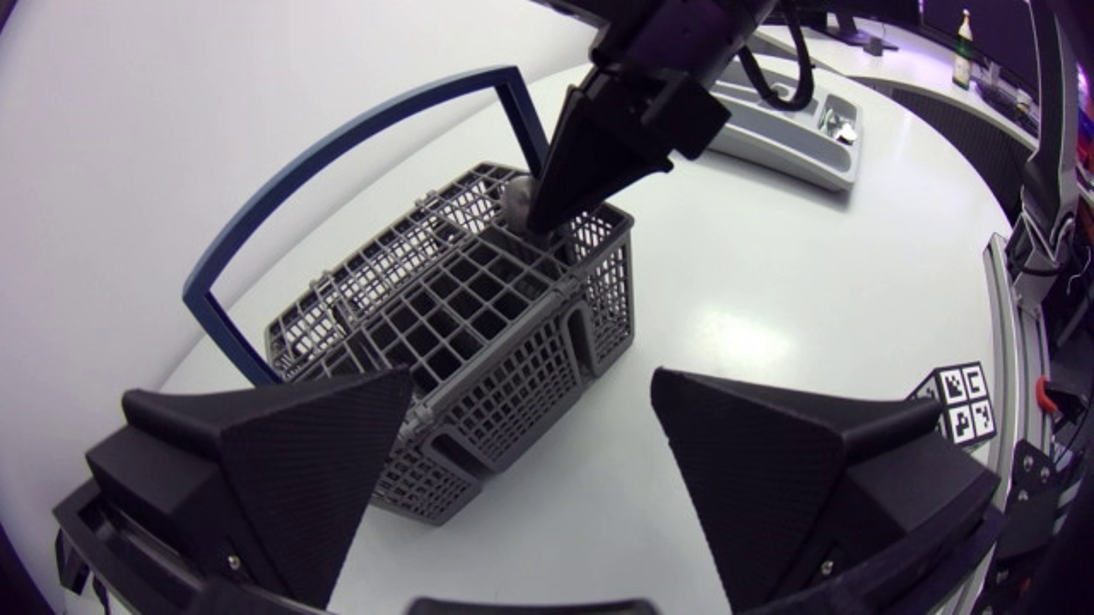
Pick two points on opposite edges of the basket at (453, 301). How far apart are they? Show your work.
True size ≈ 17.8 cm
Opposite edges: (388, 227), (554, 420)
Apparent size = sqrt((554 - 388)^2 + (420 - 227)^2) = 255 px
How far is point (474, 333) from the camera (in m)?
0.183
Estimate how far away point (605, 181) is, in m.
0.166
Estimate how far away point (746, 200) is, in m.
0.370
